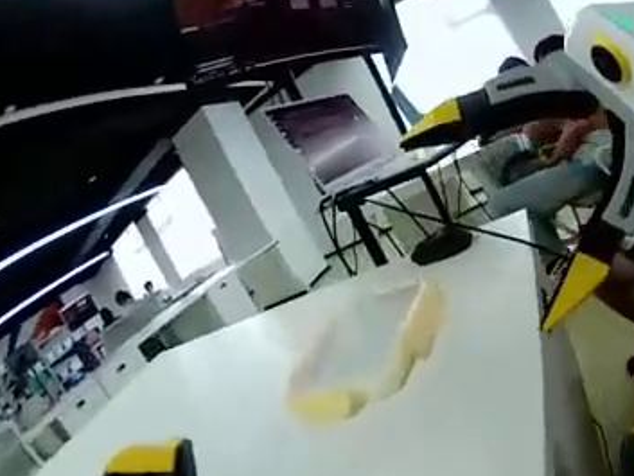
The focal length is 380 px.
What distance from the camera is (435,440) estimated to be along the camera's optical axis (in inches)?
8.10

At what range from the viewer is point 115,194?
5.058m

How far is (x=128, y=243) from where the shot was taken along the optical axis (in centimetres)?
539.5

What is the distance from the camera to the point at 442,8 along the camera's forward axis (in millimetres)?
3590

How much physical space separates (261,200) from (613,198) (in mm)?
4309

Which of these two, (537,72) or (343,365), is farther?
(343,365)

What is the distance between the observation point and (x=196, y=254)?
5.313 m

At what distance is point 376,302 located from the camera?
0.507 metres

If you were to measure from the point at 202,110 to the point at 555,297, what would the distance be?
185.18 inches

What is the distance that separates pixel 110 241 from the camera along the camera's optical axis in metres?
5.377

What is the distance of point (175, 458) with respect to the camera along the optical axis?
91mm

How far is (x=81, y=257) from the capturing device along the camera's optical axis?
519.7 centimetres

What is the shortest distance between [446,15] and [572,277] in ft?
14.655

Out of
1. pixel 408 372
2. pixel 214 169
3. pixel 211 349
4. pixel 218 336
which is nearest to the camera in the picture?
pixel 408 372

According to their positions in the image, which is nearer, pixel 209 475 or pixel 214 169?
pixel 209 475

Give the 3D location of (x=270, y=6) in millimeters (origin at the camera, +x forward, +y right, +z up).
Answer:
(745, -134, 522)

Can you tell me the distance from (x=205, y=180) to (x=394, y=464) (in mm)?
4583

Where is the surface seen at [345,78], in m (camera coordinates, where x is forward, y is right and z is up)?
(4.252, 0.268, 1.909)

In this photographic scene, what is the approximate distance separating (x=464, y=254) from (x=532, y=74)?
1.099 feet

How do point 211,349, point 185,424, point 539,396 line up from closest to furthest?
point 539,396, point 185,424, point 211,349

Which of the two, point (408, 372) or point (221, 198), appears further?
point (221, 198)

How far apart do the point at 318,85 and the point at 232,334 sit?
13.564 feet

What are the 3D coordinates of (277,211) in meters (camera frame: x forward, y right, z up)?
(4.481, -0.474, 0.319)
